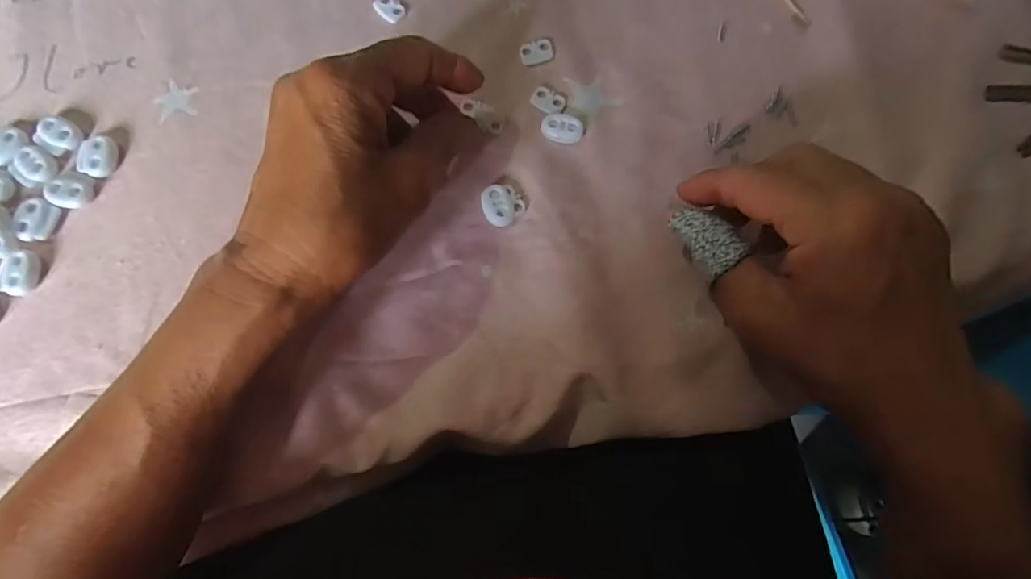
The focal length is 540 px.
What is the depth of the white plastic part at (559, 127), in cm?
29.0
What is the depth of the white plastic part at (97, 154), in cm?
27.8
